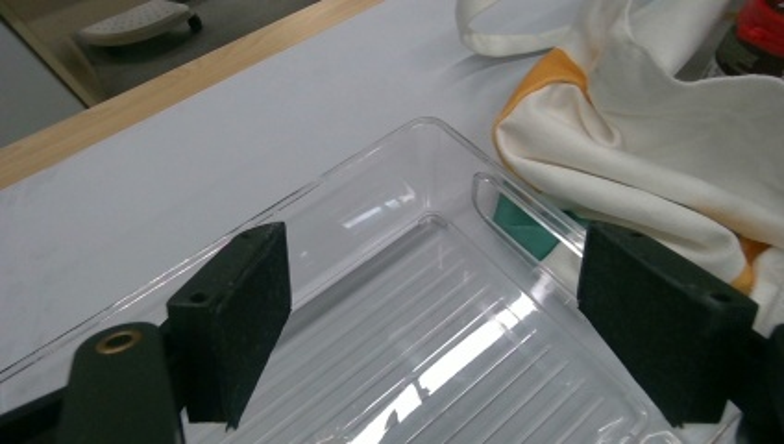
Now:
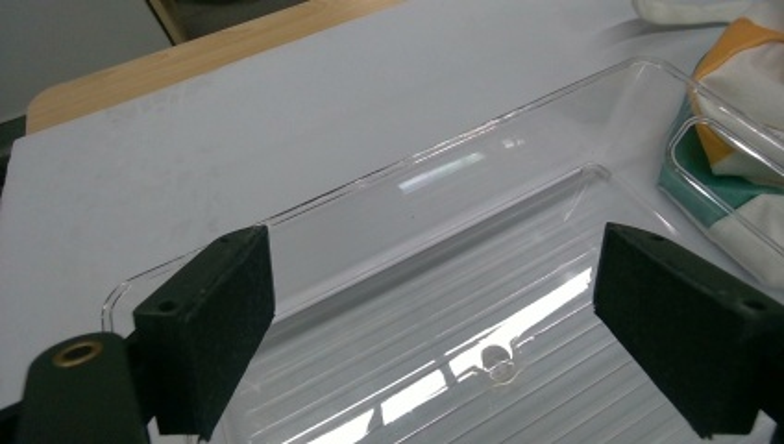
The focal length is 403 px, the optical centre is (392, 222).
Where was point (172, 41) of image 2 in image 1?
[88, 107]
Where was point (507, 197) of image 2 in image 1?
[345, 262]
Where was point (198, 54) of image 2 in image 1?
[52, 142]
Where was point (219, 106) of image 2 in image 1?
[61, 201]
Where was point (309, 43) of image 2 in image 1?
[161, 118]
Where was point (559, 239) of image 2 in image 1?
[394, 303]
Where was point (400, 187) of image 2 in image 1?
hidden
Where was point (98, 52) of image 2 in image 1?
[7, 129]
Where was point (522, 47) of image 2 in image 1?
[370, 95]
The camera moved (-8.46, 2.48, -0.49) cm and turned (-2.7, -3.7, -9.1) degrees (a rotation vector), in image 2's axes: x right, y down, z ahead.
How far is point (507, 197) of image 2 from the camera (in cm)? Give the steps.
Same point in image 1: (345, 262)
Lens distortion: small
With the camera's turn undone = (345, 262) rotated by (2.7, 3.7, 9.1) degrees = (367, 237)
Shift in x = 367 - 507 = -140 px
Pixels from centre = 367 - 392 = -25 px
Depth = (focal length · move right - pixels from centre · move ahead) / shift = (403 · (-8.46) - (-25) · (-0.49)) / (-140) = (-3409.38 - 12.25) / (-140) = -3421.63 / (-140) = 24.4 cm
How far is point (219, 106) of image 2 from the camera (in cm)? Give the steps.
Same point in image 1: (61, 201)
Lens distortion: small
With the camera's turn undone = (61, 201) rotated by (2.7, 3.7, 9.1) degrees = (109, 135)
Shift in x = 109 - 219 = -110 px
Pixels from centre = 109 - 392 = -283 px
Depth = (focal length · move right - pixels from centre · move ahead) / shift = (403 · (-8.46) - (-283) · (-0.49)) / (-110) = (-3409.38 - 138.67) / (-110) = -3548.05 / (-110) = 32.3 cm
